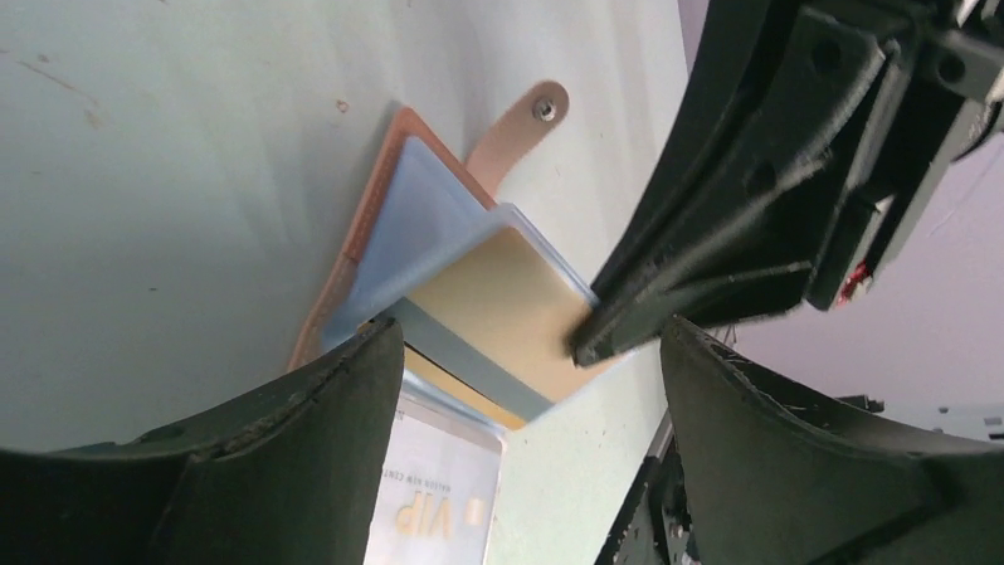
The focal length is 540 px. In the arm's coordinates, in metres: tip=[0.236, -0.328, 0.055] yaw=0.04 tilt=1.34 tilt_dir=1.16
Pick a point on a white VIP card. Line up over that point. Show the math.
White VIP card: pixel (432, 521)
Where the gripper would land: (469, 332)
Error right in the image: about 0.017 m, after correcting for the viewing angle (in raw pixels, the point is left of the landing spot)
Error up in the image: about -0.059 m
Image right, in the arm's axes = (cos(yaw), sin(yaw)) = (cos(0.04), sin(0.04)) = (0.999, 0.040)
Image up, in the arm's axes = (-sin(yaw), cos(yaw)) = (-0.040, 0.999)
Move = error right * image right + error up * image up = 0.017 * (0.999, 0.040) + (-0.059) * (-0.040, 0.999) = (0.019, -0.058) m
Goal = tip + move = (0.236, -0.328) + (0.019, -0.058) = (0.255, -0.386) m
Length of the move = sqrt(0.019^2 + (-0.058)^2) = 0.061 m
Lined up before the move (within 0.02 m)? 0.061 >= 0.02, so no
